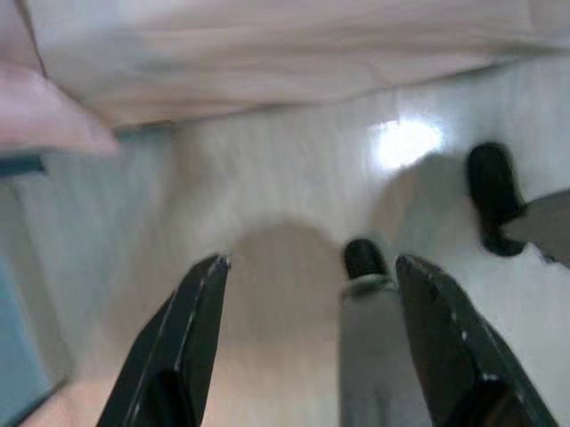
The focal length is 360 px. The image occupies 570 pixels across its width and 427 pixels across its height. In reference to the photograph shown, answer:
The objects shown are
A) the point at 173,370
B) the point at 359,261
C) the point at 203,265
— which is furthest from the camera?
the point at 359,261

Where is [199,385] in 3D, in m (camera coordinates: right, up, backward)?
(-0.019, -0.038, -0.080)

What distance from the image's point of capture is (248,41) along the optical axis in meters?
0.24

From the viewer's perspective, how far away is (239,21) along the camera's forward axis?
0.728ft

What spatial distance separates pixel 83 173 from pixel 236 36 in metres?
0.60

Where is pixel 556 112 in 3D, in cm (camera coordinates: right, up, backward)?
(43.3, 16.1, -58.2)

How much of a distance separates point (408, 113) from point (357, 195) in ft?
0.53

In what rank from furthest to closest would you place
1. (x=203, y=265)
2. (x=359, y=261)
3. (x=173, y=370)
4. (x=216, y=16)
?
(x=359, y=261), (x=216, y=16), (x=203, y=265), (x=173, y=370)

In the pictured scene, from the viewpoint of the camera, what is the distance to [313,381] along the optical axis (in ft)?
2.28

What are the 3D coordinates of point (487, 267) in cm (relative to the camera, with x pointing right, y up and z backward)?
(34.3, -9.5, -62.0)

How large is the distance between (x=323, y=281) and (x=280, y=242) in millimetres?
105

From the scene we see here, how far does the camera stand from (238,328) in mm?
695

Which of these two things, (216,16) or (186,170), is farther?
(186,170)

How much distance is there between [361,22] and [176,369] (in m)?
0.24

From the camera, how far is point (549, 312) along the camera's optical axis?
0.62m

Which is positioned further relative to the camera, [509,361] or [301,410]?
[301,410]

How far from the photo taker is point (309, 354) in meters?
0.69

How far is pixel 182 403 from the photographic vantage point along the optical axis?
2.85 inches

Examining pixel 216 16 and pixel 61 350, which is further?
pixel 61 350

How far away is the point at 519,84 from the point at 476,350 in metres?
0.66

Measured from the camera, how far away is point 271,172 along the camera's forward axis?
641 millimetres

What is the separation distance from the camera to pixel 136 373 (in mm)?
66

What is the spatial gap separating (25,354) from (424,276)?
2.936 ft
